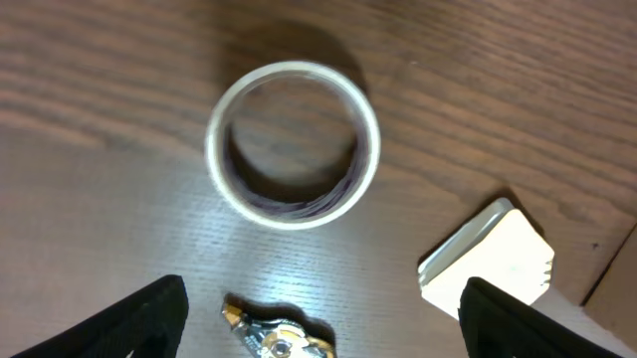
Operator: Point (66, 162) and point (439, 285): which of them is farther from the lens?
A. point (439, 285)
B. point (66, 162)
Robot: A. point (439, 285)
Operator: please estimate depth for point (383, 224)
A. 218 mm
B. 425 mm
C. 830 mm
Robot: A. 218 mm
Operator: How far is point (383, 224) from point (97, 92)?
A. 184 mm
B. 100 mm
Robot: A. 184 mm
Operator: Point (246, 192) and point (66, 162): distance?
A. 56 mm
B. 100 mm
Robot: B. 100 mm
